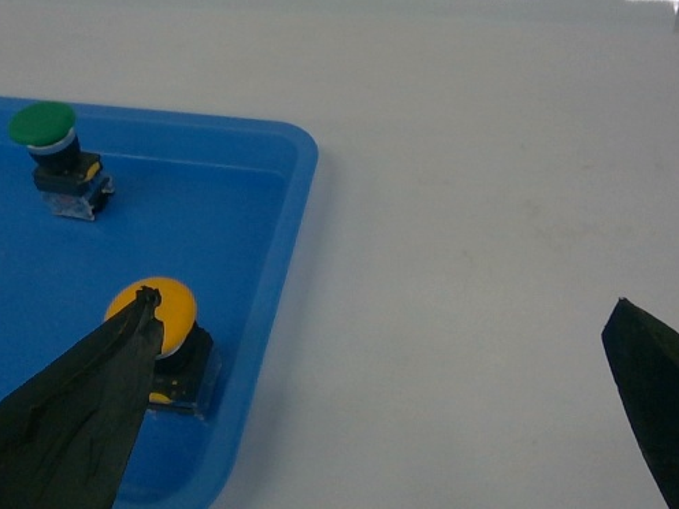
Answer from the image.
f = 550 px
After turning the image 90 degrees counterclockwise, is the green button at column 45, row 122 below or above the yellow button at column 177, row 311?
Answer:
Below
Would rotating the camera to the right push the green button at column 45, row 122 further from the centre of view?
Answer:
Yes
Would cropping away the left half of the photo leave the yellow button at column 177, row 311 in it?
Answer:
No
